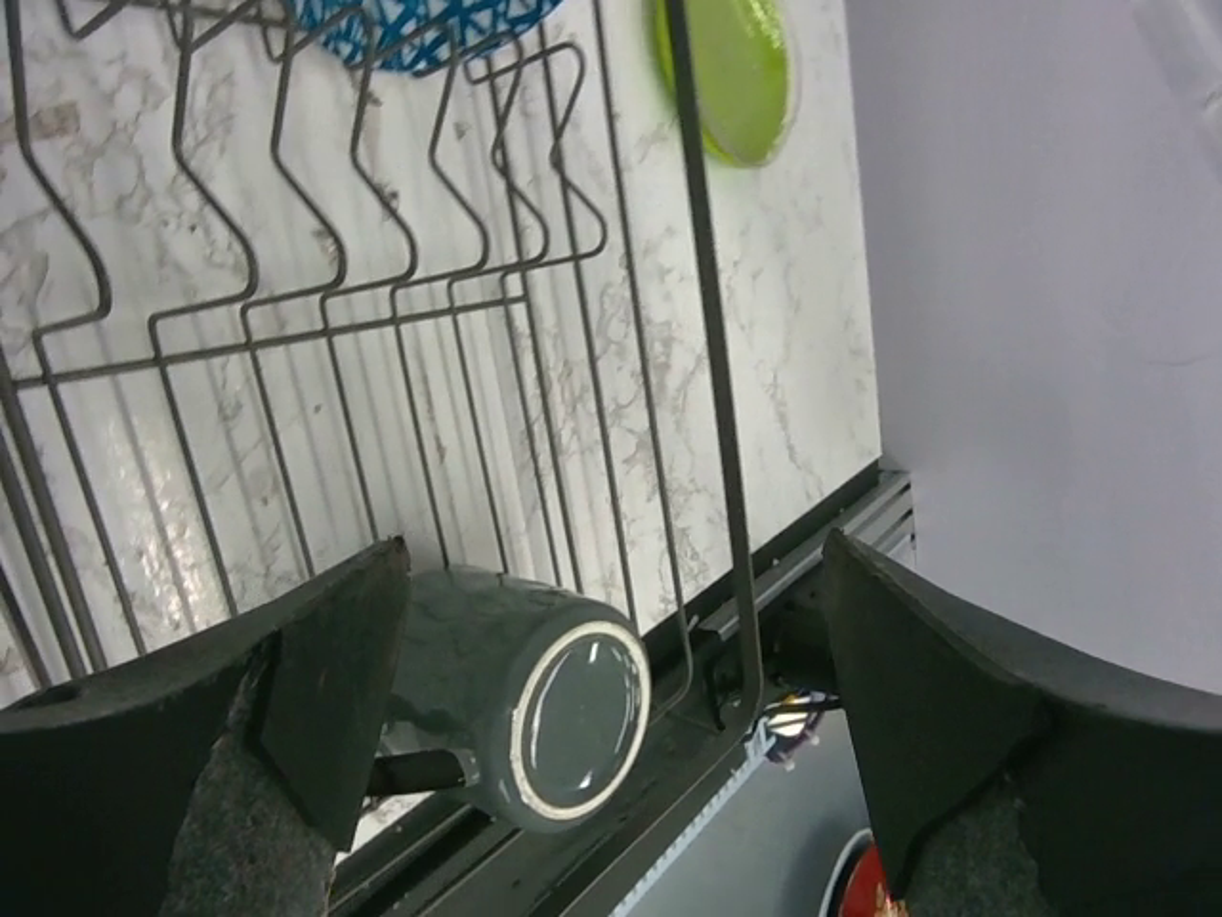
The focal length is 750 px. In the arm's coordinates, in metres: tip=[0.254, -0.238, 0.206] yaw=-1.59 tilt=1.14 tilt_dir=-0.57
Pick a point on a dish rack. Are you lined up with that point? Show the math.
Dish rack: at (298, 339)
Spot straight below the gripper: (223, 515)
Error right in the picture ≈ 0.027 m
Error up in the picture ≈ 0.070 m
Picture right, in the arm's axes = (cos(yaw), sin(yaw)) = (cos(-1.59), sin(-1.59)) = (-0.019, -1.000)
Picture up, in the arm's axes = (-sin(yaw), cos(yaw)) = (1.000, -0.019)
Move = error right × picture right + error up × picture up = 0.027 × (-0.019, -1.000) + 0.070 × (1.000, -0.019) = (0.069, -0.028) m
New position = tip + move = (0.254, -0.238) + (0.069, -0.028) = (0.323, -0.266) m
Length of the move = √(0.069² + (-0.028)²) = 0.074 m
Lined up (within 0.02 m)? 0.074 ≥ 0.02, so no
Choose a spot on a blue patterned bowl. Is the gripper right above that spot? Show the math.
Blue patterned bowl: at (346, 37)
Spot straight below the gripper: (223, 515)
Error right in the picture ≈ 0.028 m
Error up in the picture ≈ 0.177 m
Picture right, in the arm's axes = (cos(yaw), sin(yaw)) = (cos(-1.59), sin(-1.59)) = (-0.019, -1.000)
Picture up, in the arm's axes = (-sin(yaw), cos(yaw)) = (1.000, -0.019)
Move = error right × picture right + error up × picture up = 0.028 × (-0.019, -1.000) + 0.177 × (1.000, -0.019) = (0.176, -0.031) m
New position = tip + move = (0.254, -0.238) + (0.176, -0.031) = (0.430, -0.269) m
Length of the move = √(0.176² + (-0.031)²) = 0.179 m
Lined up (within 0.02 m)? 0.179 ≥ 0.02, so no
